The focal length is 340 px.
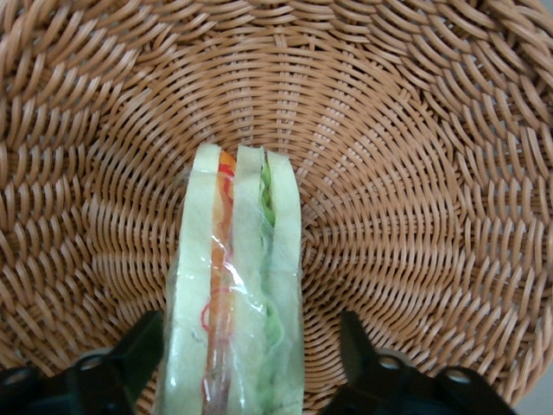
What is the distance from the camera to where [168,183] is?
0.186 m

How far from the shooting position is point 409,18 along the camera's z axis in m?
0.150

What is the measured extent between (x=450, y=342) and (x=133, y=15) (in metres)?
0.233

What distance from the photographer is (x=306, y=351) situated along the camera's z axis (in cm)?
21.1

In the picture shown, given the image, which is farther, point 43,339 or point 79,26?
point 43,339

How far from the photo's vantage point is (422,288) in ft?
0.652

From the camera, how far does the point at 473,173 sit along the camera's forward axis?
0.183m

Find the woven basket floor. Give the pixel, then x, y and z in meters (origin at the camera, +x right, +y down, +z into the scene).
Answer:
[415,173], at (0.075, -0.021, 0.184)

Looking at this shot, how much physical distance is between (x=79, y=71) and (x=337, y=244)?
15.8 cm

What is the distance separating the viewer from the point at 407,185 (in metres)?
0.186

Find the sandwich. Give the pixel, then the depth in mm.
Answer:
(238, 295), 123 mm

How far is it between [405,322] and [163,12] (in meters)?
0.212

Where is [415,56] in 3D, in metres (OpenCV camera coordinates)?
(0.066, -0.076, 0.162)

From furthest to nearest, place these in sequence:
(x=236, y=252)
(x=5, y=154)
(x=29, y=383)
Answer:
(x=5, y=154) → (x=236, y=252) → (x=29, y=383)

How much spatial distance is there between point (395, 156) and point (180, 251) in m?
0.124

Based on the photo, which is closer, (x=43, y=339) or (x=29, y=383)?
(x=29, y=383)

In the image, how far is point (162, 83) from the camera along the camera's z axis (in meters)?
0.174

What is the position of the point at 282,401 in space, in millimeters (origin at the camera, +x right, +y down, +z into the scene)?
(1, 65, 114)

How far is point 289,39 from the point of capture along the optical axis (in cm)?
17.0
